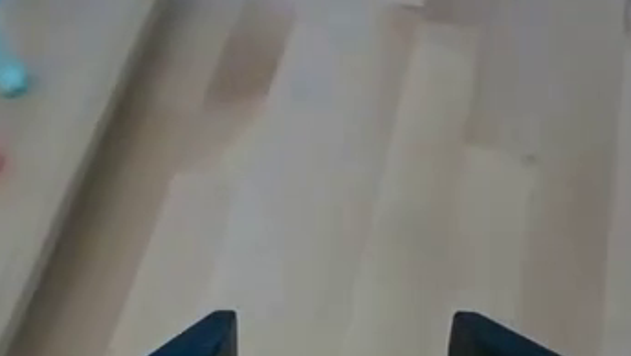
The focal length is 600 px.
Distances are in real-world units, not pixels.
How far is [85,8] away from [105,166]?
4.55 inches

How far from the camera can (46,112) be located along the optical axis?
39.2 cm

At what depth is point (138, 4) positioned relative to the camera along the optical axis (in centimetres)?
43.3

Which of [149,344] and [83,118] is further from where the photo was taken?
[83,118]

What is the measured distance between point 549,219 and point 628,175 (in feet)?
0.196

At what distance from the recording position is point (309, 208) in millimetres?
389

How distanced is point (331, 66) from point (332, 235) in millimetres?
135

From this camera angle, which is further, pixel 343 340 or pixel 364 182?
pixel 364 182

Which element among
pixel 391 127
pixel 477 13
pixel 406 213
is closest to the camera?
pixel 406 213

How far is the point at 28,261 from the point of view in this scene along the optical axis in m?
0.339

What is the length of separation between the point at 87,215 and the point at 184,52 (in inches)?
5.86

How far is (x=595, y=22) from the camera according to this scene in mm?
445

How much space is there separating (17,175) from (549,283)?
33.3 centimetres

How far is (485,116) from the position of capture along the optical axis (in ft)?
1.355

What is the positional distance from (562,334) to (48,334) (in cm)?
31.1

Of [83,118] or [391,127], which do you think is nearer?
[83,118]

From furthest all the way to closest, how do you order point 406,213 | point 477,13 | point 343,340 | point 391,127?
point 477,13
point 391,127
point 406,213
point 343,340

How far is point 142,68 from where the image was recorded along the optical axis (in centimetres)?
46.2

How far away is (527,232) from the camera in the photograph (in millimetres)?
368

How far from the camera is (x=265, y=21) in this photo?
0.475m

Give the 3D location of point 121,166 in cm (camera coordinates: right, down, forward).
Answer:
(-13.7, -0.8, 41.8)

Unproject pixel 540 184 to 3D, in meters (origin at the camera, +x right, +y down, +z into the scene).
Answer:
(0.142, 0.005, 0.384)

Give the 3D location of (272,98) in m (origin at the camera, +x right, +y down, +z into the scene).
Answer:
(-0.032, -0.056, 0.436)
